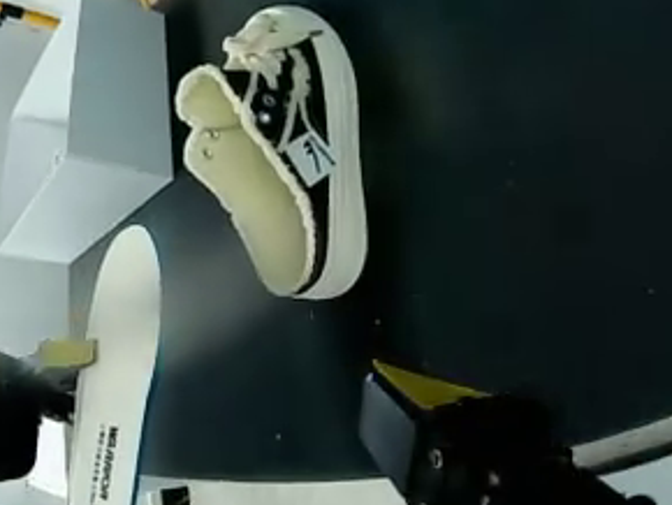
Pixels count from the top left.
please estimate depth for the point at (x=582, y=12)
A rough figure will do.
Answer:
26 cm.
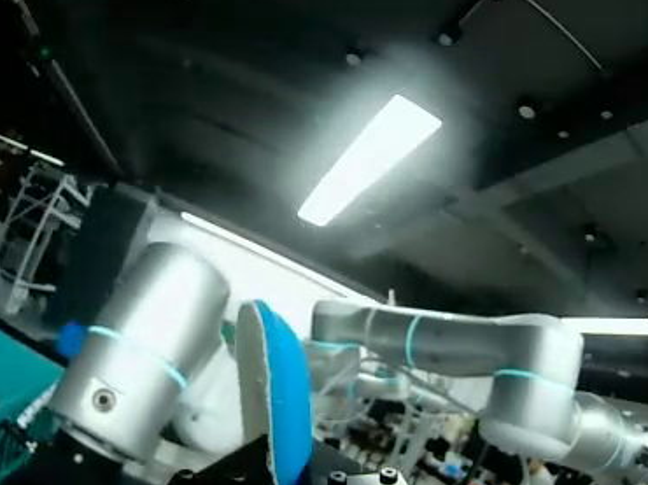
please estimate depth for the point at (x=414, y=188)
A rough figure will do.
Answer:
336 cm.
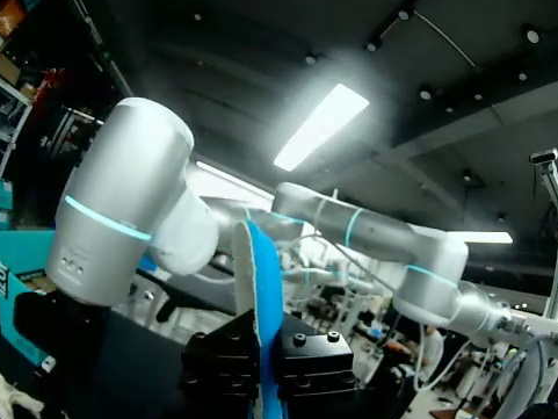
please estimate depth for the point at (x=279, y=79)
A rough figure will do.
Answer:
261 cm.
